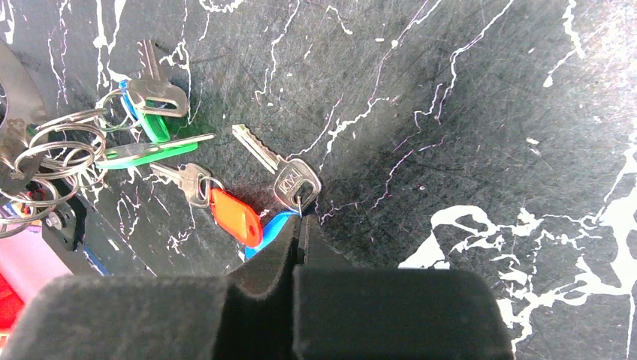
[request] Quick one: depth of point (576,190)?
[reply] Somewhere near 100 millimetres.
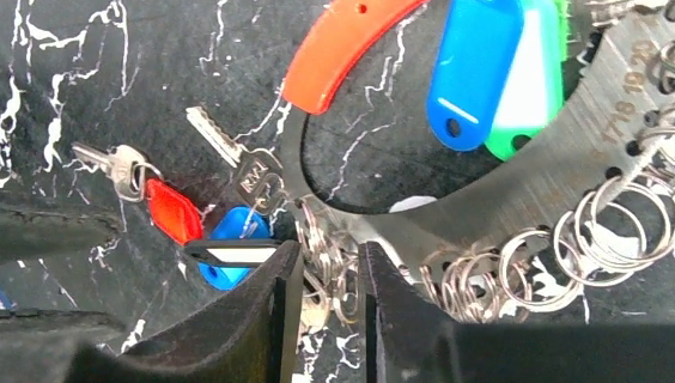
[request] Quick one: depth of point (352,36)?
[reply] Somewhere near 156 millimetres.
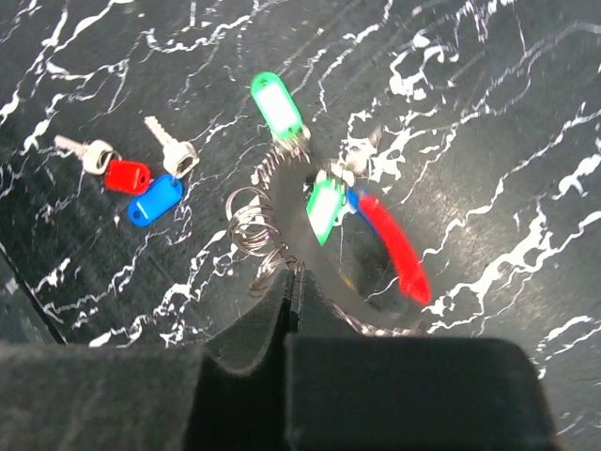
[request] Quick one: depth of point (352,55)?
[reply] Somewhere near 267 millimetres.
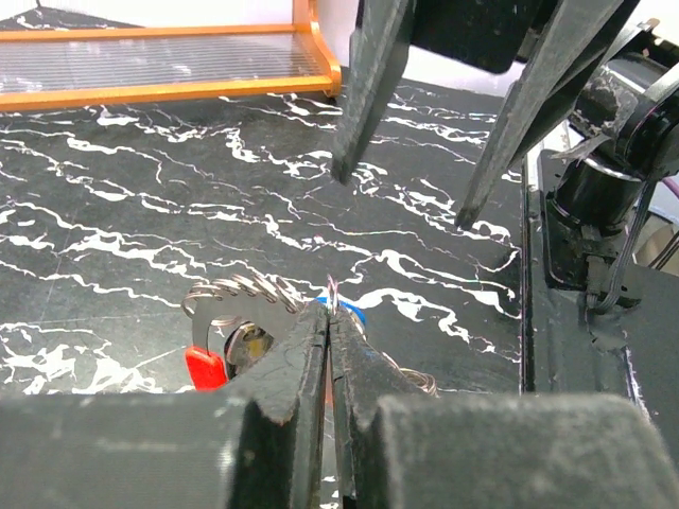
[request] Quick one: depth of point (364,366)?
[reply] Somewhere near 91 millimetres.
